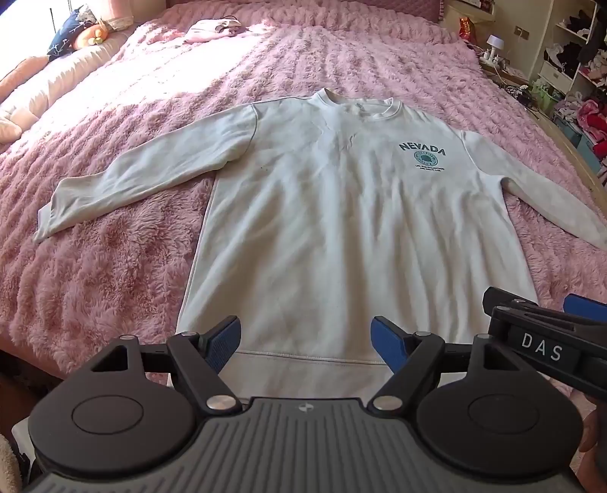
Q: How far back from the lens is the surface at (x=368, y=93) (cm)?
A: 62.5
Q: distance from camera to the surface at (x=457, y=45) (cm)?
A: 111.3
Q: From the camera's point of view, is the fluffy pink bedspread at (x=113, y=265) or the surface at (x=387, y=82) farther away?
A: surface at (x=387, y=82)
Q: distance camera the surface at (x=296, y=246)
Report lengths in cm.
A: 34.8
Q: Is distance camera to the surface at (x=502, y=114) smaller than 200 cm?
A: yes
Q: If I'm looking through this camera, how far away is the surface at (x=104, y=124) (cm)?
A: 51.6
